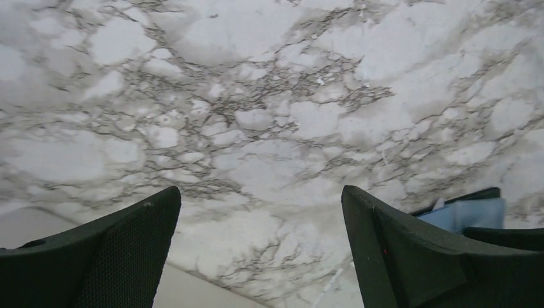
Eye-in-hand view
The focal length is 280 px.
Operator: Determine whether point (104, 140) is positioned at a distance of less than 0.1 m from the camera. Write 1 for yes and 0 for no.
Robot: 0
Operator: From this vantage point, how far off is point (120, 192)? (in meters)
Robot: About 0.277 m
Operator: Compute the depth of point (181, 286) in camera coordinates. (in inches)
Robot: About 11.8 in
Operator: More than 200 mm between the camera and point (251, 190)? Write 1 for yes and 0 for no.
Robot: 1
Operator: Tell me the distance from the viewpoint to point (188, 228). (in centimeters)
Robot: About 29.5 cm
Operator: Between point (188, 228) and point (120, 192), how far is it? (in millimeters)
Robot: About 77 mm
